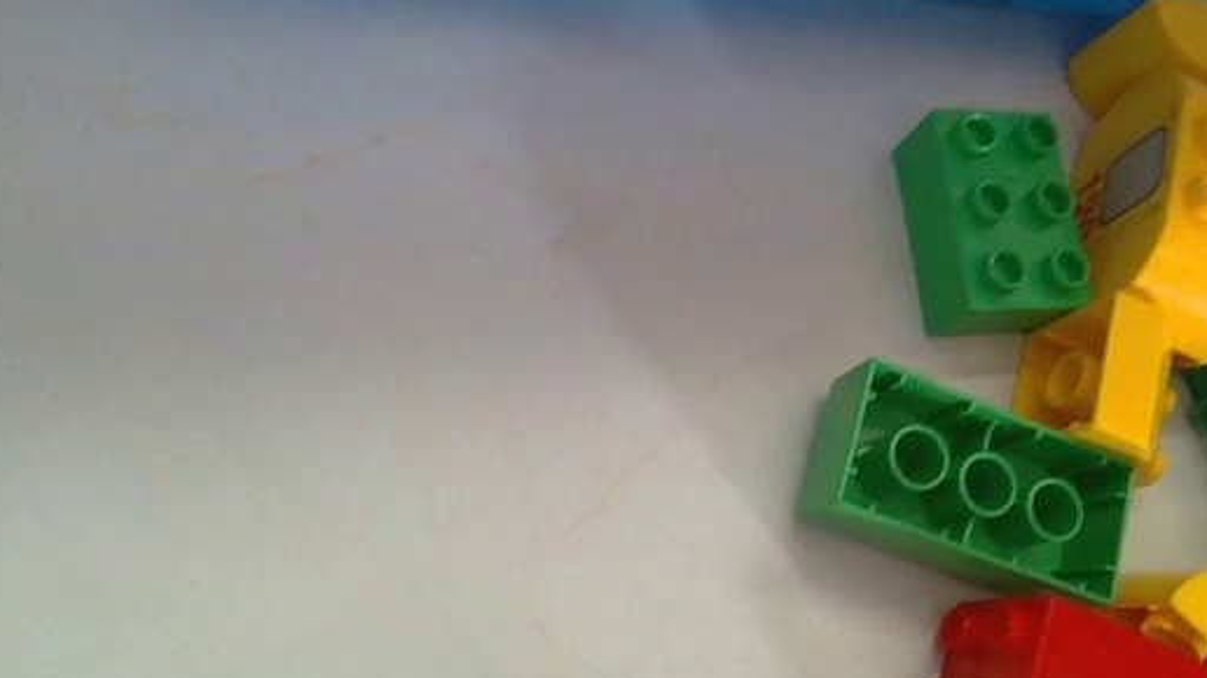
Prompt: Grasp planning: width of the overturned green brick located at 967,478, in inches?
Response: About 1.4 in across.

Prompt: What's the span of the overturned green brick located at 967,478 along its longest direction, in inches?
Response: Around 2.6 in, longest side.

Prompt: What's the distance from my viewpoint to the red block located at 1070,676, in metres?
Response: 0.169 m from the camera.

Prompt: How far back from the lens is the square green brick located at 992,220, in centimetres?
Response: It's roughly 19.8 cm from the lens.

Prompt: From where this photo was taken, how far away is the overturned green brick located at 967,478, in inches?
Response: Approximately 7.6 in.

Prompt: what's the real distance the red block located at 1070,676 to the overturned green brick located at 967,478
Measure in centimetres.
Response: Just about 4.4 cm.

